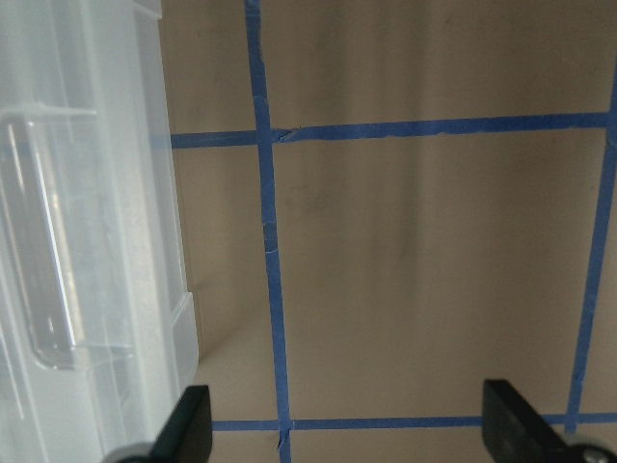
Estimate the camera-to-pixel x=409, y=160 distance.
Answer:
0.312 m
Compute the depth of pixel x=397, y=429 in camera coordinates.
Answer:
0.380 m
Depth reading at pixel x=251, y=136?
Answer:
0.311 m
